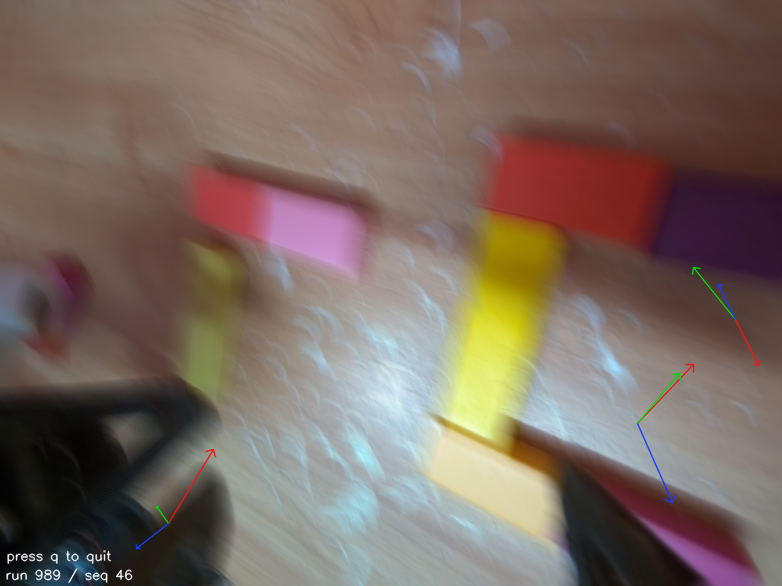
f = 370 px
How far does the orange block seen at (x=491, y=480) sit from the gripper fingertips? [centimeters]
8.6
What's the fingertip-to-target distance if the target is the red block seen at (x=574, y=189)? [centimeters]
11.5
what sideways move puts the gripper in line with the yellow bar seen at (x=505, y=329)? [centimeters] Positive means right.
4.7
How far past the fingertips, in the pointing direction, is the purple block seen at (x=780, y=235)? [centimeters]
4.7
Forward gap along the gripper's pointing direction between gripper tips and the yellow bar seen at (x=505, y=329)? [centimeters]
6.7
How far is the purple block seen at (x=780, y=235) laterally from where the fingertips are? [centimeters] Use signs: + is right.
12.1
